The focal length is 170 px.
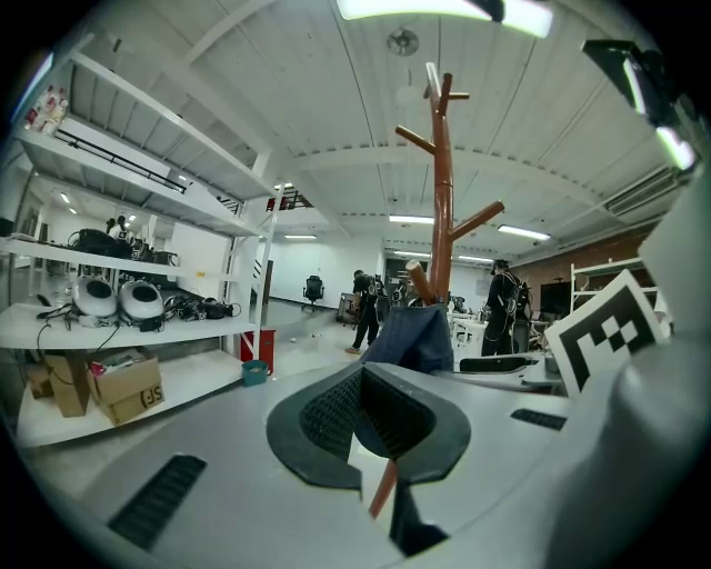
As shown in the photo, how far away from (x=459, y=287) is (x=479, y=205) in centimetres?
246.7

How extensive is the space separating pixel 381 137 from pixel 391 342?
7.744 ft

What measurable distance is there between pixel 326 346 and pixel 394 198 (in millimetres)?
3002

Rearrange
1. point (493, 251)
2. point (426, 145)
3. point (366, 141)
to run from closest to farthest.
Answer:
1. point (426, 145)
2. point (366, 141)
3. point (493, 251)

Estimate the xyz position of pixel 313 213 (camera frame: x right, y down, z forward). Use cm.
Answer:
(-116.4, -183.7, 417.6)

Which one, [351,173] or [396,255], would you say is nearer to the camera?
[351,173]

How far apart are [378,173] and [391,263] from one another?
305.1cm

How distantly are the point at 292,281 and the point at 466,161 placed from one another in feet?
15.49

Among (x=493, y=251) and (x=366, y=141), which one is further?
(x=493, y=251)

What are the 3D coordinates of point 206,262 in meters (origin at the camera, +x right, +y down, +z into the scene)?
(-3.488, -0.471, 3.074)

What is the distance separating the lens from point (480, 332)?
175.6 centimetres

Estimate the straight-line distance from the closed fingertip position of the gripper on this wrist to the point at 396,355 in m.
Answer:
0.06

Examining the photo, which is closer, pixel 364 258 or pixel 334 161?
pixel 334 161

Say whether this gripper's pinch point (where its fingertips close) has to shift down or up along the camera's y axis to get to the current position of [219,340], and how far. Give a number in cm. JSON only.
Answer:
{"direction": "down", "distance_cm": 59.1}

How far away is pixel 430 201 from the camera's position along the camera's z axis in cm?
284.1

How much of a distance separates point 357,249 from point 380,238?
699 mm

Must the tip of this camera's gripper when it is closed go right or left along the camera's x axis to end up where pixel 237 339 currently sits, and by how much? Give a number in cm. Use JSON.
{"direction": "left", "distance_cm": 131.1}

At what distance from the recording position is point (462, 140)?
1396 millimetres

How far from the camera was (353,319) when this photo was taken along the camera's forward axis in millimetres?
4550

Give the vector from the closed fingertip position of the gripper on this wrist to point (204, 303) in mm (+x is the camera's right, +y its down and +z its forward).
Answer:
(-1294, 121, 1011)

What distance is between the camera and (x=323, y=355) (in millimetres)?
2410

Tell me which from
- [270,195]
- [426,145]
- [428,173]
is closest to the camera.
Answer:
[426,145]

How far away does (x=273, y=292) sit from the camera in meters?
4.80

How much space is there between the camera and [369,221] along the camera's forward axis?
3968 mm

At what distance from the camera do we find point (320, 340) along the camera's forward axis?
3.06 meters

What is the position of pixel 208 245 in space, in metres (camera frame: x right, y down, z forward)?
(-3.430, -0.879, 3.054)

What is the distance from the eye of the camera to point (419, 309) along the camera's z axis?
0.17 m
